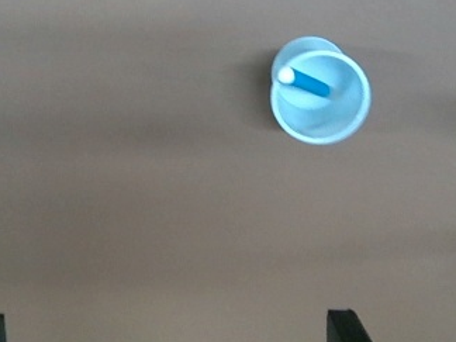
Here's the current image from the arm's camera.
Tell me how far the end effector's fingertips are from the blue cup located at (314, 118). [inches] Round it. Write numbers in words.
Seventeen inches.
